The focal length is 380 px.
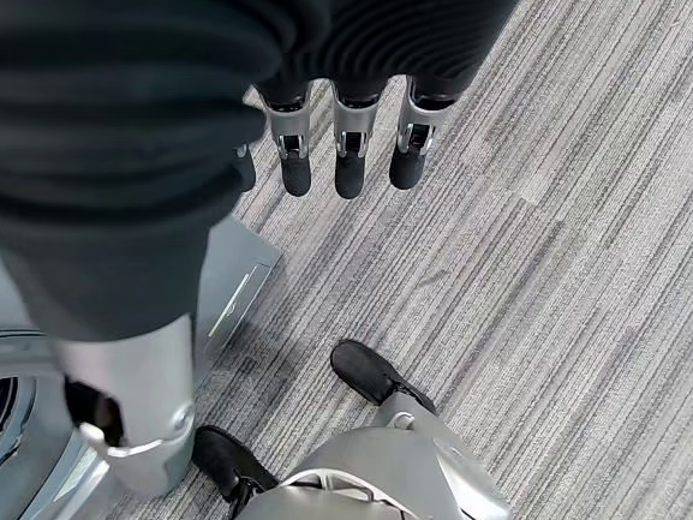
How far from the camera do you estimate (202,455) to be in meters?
0.556

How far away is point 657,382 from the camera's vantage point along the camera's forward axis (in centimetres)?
62.8

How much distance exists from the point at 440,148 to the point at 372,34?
0.623m

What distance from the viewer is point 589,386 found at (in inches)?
24.60

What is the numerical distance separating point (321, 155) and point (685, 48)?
2.067 ft

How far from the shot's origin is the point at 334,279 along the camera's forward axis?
0.630 metres

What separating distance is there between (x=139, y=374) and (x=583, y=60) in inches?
32.03

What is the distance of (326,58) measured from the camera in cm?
6.9

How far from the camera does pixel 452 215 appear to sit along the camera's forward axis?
0.642m

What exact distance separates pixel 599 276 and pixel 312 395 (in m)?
0.501

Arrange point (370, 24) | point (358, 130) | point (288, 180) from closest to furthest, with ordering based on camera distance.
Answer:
point (370, 24)
point (358, 130)
point (288, 180)

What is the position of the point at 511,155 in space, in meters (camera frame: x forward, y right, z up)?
(0.654, 0.267, 0.169)

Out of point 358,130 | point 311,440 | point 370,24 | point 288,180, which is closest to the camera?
point 370,24

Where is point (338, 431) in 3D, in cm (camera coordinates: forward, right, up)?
(60.5, -1.4, -28.1)

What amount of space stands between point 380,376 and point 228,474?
266mm

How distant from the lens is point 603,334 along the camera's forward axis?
63.2cm

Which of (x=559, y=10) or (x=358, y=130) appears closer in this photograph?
(x=358, y=130)

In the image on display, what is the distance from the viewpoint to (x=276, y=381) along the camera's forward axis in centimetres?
61.3

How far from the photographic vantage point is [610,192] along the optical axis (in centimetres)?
65.3

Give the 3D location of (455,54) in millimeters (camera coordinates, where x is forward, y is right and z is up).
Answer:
(74, 20, 38)

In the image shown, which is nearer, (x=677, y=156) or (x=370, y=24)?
(x=370, y=24)

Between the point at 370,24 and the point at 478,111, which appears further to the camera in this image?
the point at 478,111

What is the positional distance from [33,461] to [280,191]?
477mm
